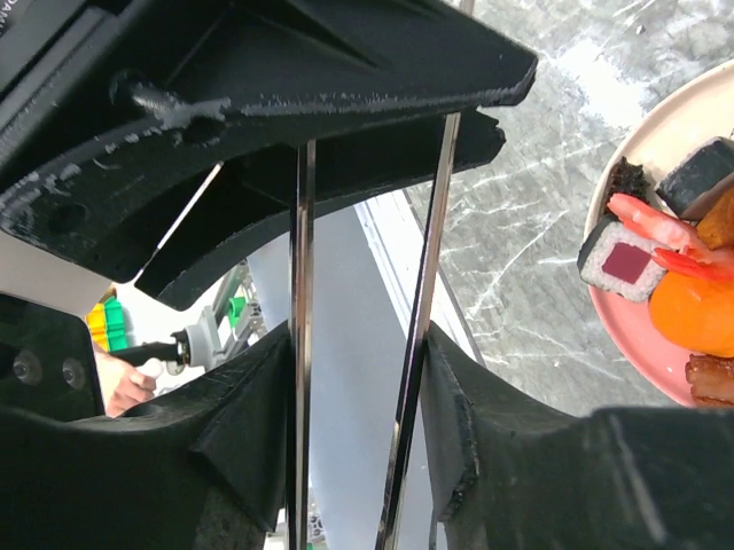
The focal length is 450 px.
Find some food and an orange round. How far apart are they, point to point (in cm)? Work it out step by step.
Food: at (615, 262), depth ≈ 26.6 cm
Orange round: at (692, 309), depth ≈ 24.3 cm
Difference in the image plane ≈ 4.0 cm
Depth difference = 26.6 − 24.3 = 2.3 cm
Total distance = √(difference in the image plane² + depth difference²) = √(4.0² + 2.3²) = 4.6 cm
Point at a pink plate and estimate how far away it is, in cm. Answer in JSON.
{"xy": [696, 115], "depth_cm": 26.4}
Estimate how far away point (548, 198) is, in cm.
35.8
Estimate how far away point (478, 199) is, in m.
0.42
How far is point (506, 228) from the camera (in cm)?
39.6
